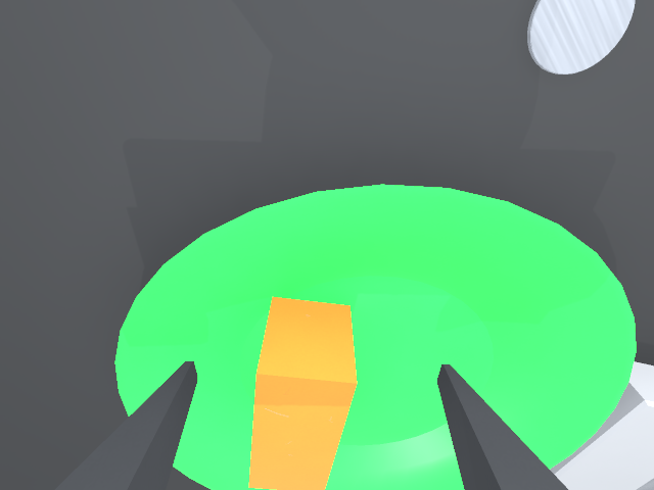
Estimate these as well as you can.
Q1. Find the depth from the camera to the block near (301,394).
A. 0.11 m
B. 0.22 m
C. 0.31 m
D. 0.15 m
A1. A

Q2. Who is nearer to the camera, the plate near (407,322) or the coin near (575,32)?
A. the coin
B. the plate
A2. A

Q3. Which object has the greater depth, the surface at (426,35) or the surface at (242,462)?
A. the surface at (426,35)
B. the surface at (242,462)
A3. B

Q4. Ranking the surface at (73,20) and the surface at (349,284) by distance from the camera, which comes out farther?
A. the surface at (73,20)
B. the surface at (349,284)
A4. B

